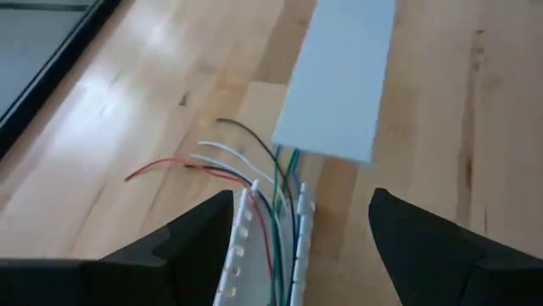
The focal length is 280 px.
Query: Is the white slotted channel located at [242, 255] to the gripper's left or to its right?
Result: left
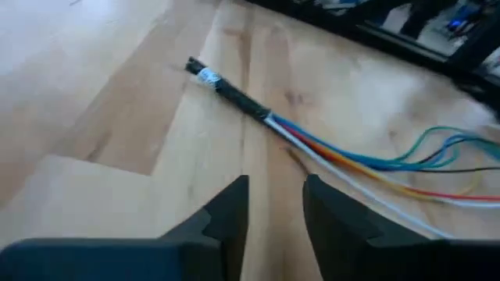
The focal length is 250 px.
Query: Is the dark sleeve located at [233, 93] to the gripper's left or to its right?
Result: left
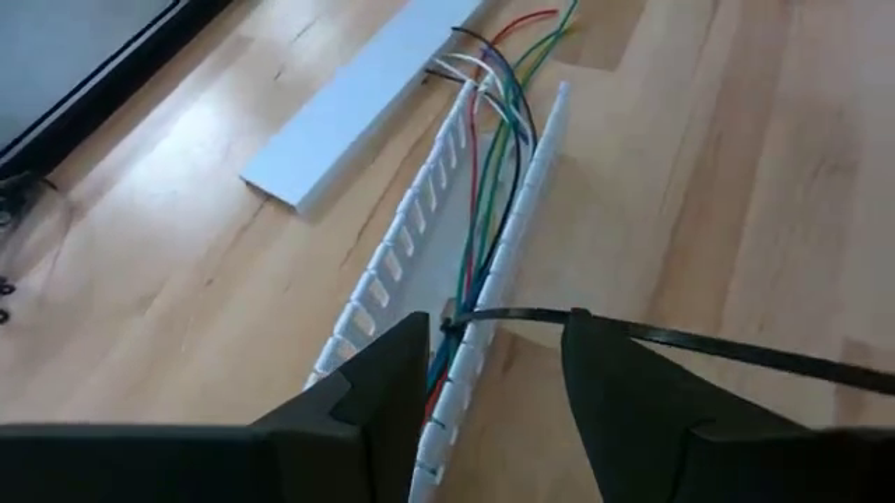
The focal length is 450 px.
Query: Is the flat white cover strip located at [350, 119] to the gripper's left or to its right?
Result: left
